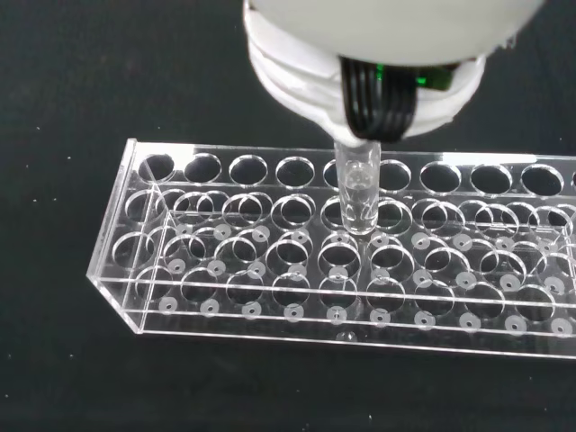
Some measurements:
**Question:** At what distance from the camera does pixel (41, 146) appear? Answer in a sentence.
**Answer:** It's about 386 mm away.

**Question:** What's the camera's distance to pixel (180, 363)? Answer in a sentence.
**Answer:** Pixel (180, 363) sits about 300 mm away.

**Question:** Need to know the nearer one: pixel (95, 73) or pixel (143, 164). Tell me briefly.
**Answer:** Going with pixel (143, 164).

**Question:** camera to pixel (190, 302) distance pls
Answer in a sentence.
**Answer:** It's roughly 313 mm from the lens.

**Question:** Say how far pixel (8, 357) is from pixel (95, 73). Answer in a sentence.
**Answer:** The distance is about 220 mm.

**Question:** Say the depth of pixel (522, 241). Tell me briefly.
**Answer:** Close to 323 mm.

